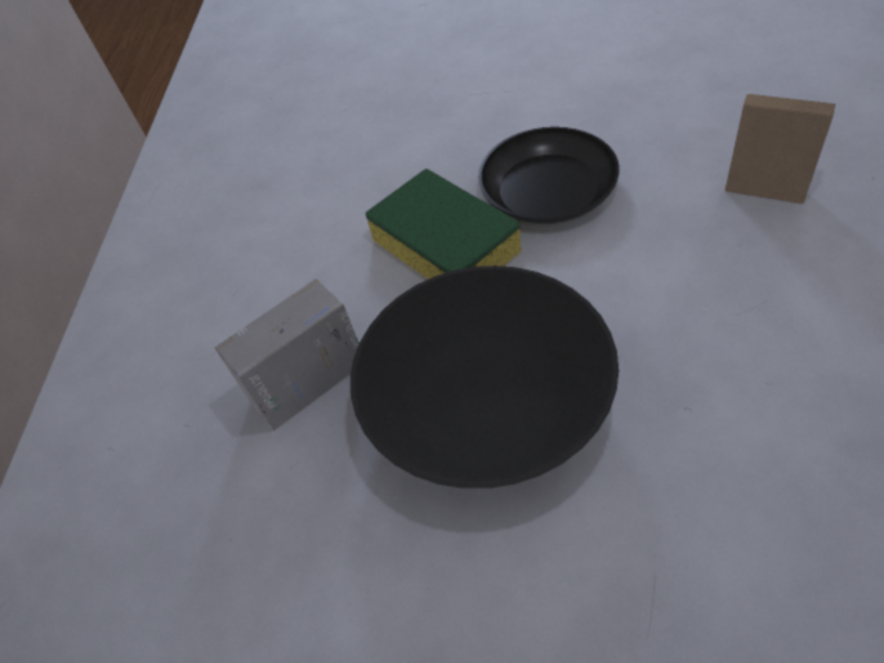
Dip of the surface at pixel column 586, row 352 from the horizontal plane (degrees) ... 52 deg
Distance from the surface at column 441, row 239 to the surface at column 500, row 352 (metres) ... 0.093m
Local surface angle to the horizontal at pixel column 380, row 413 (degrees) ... 53 deg
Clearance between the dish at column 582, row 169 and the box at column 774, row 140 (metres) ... 0.076m
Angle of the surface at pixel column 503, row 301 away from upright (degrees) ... 40 deg
